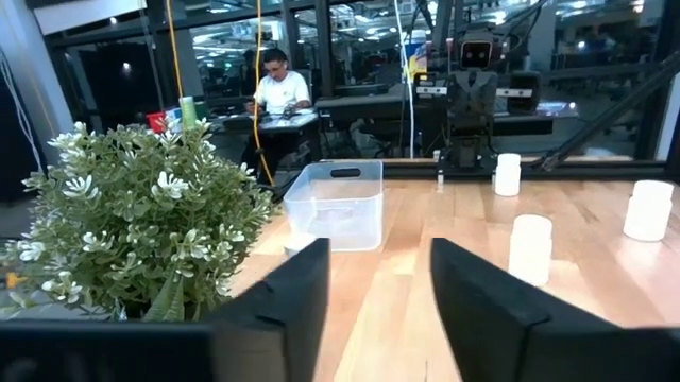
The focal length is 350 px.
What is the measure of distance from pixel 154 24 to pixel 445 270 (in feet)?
11.859

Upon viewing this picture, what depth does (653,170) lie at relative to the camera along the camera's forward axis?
63.1 cm

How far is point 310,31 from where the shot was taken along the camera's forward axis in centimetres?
296.1

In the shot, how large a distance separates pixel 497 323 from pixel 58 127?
3.806 metres

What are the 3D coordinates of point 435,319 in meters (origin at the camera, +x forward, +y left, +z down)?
(0.341, -0.091, 0.124)

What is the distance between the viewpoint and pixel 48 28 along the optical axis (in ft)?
9.740

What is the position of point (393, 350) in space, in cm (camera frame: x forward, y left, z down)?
(30.8, -4.5, 14.0)

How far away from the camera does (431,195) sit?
0.656m

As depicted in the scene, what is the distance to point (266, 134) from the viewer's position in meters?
2.255

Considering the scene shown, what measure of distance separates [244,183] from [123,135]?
0.296 feet

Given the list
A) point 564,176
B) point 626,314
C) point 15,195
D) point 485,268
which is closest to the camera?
point 485,268

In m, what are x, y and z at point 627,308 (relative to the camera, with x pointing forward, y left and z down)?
(0.331, -0.277, 0.110)

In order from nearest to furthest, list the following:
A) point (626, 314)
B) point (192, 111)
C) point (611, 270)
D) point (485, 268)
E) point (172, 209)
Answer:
point (485, 268) → point (172, 209) → point (626, 314) → point (611, 270) → point (192, 111)

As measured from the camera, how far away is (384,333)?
0.329 metres

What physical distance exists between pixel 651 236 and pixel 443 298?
0.504 m

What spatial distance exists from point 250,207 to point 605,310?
349mm

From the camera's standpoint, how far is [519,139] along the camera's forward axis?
1.013m

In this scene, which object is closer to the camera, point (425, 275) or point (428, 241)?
point (425, 275)

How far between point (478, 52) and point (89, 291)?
22.57 inches

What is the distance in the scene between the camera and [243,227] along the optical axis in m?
0.266

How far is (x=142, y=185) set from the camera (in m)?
0.247

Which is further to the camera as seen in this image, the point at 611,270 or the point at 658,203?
the point at 658,203

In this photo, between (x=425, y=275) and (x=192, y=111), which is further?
(x=192, y=111)
